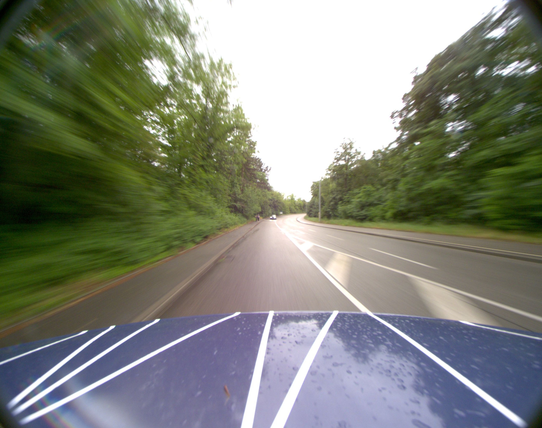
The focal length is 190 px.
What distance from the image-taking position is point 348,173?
34635 mm

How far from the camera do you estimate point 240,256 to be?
25.0ft

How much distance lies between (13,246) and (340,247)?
33.0 feet

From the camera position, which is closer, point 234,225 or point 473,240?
point 473,240

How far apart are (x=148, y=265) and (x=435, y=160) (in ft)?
63.6

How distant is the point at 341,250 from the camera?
8.58m

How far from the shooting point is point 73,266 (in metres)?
3.72

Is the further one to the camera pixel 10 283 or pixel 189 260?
pixel 189 260

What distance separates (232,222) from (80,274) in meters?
15.1

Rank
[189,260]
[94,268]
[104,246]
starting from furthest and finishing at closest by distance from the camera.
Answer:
[189,260], [104,246], [94,268]

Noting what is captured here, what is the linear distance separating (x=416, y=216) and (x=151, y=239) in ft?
64.5

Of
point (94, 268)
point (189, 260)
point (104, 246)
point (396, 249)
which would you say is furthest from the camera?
point (396, 249)

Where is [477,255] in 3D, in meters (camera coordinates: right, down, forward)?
(7.21, 1.37, 6.67)

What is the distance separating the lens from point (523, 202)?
833 cm

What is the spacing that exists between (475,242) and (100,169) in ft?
47.9

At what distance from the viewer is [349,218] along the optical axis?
2909 cm

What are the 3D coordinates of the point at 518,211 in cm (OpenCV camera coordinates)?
(1192, -22, 919)

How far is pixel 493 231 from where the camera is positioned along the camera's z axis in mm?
10398

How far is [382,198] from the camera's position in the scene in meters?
22.4

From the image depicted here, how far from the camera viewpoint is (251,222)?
32359 millimetres

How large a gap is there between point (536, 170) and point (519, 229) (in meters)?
2.75

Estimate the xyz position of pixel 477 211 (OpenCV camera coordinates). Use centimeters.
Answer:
(1270, -31, 1179)

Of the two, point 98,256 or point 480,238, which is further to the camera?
point 480,238
